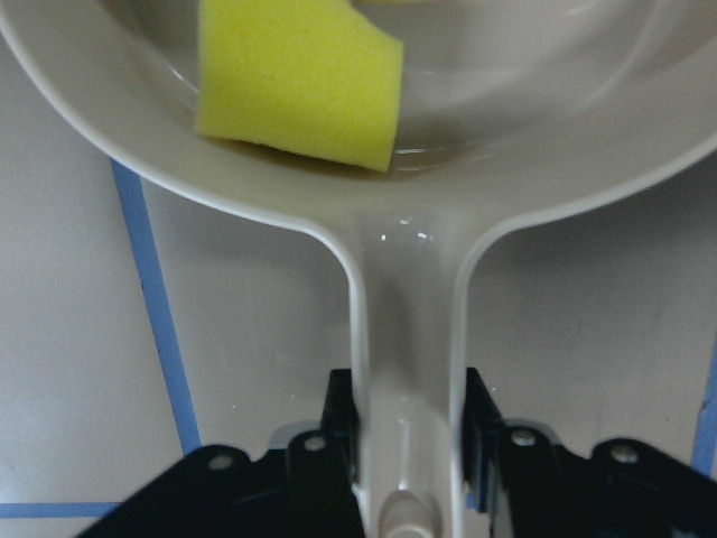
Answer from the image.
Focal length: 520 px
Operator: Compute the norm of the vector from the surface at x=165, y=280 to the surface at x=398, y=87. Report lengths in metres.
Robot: 0.123
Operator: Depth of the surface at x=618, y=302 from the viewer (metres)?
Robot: 0.213
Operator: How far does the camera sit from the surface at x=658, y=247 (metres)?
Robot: 0.204
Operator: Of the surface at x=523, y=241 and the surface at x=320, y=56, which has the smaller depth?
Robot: surface at x=320, y=56
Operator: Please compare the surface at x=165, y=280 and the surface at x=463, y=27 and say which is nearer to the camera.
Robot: surface at x=463, y=27
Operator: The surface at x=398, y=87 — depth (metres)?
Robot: 0.166
